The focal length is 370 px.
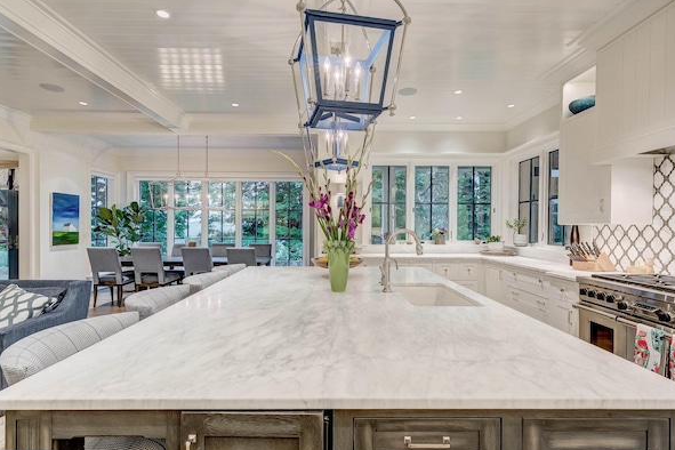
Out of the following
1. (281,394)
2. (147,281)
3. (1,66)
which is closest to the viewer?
(281,394)

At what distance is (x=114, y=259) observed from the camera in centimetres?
551

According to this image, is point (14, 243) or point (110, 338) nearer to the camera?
point (110, 338)

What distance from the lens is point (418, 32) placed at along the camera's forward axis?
9.62 ft

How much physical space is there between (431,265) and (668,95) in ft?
10.2

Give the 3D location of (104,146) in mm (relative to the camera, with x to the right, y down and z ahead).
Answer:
(-4624, -1548, 7370)

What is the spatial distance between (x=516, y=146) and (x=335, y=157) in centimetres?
345

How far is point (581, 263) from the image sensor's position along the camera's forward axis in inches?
133

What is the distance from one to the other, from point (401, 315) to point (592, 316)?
2.01m

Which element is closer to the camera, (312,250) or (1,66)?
(1,66)

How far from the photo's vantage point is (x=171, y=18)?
2.79 metres

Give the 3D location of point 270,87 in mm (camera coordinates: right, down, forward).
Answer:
(-762, -1552, 4195)

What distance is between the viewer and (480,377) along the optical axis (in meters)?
0.88

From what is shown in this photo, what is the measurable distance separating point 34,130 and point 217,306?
5.87 metres

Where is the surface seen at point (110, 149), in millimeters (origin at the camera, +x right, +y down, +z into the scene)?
(-4658, -1552, 7608)

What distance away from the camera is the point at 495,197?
5566mm

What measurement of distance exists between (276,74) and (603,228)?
3511mm

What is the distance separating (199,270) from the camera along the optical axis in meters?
5.41

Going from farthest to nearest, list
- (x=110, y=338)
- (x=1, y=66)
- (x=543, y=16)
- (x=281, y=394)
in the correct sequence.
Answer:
(x=1, y=66) > (x=543, y=16) > (x=110, y=338) > (x=281, y=394)

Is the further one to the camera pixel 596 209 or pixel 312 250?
pixel 312 250

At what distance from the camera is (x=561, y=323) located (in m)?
3.18

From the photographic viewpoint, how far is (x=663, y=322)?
2.05 metres

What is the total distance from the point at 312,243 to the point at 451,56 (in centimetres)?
526
